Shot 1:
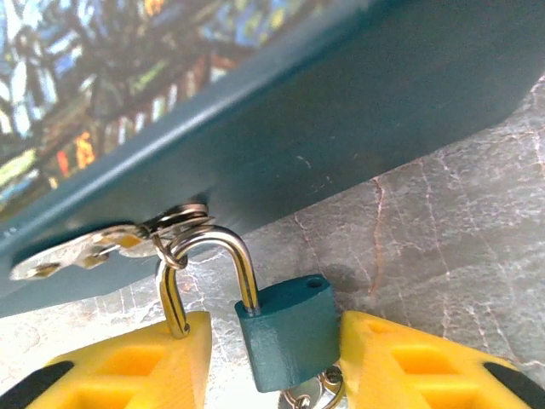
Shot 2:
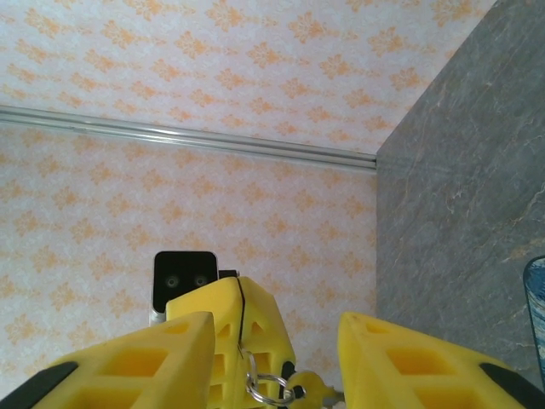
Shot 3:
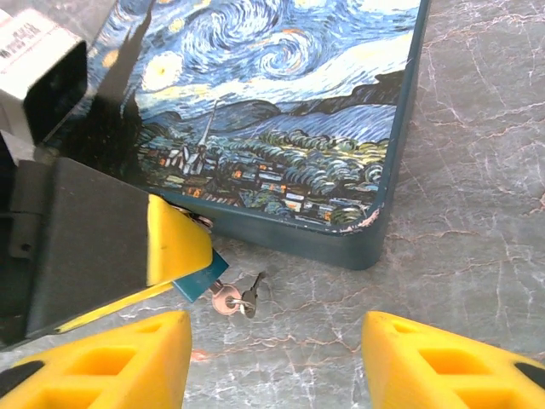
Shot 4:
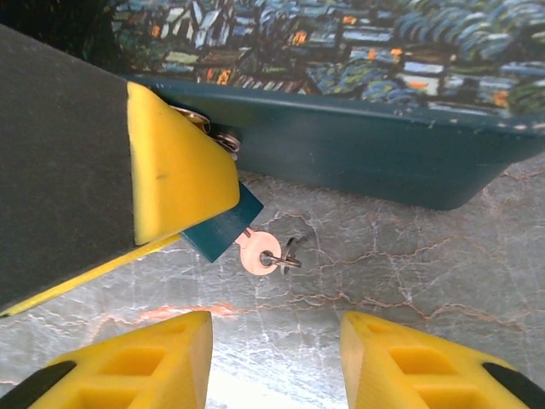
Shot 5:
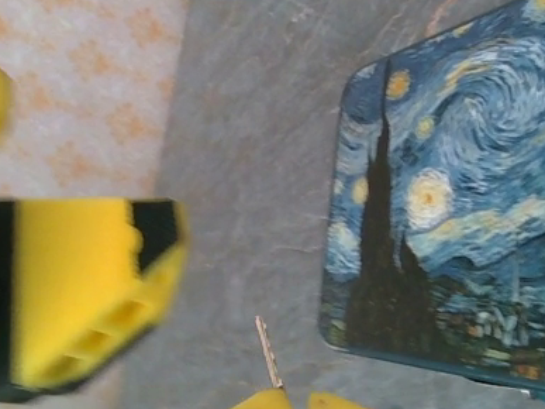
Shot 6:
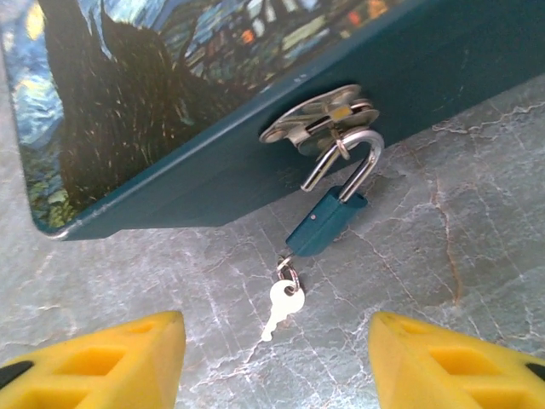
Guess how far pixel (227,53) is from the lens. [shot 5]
59.2 cm.
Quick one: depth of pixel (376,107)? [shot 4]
6.1 cm.
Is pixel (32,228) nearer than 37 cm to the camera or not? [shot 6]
Yes.
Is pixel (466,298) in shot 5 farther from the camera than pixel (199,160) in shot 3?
Yes.
